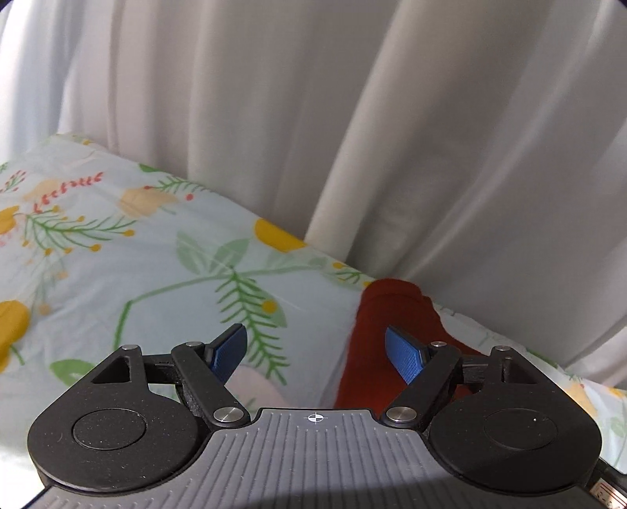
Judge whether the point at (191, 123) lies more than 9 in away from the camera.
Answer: yes
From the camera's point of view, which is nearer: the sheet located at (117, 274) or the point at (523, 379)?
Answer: the point at (523, 379)
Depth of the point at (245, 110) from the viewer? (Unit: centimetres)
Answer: 27.9 cm
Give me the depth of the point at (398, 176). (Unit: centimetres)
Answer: 28.5 cm
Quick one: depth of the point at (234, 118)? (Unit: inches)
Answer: 11.3 in
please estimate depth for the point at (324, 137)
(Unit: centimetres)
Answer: 27.8 cm
